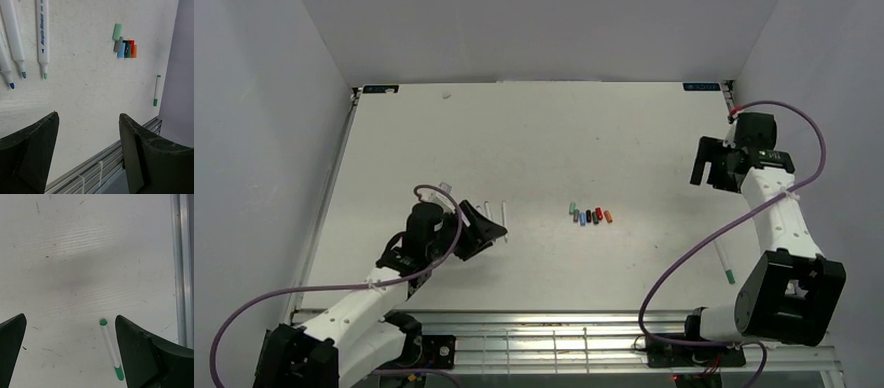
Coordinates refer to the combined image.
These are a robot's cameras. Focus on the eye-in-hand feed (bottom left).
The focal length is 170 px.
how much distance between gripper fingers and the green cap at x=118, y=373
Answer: about 218 mm
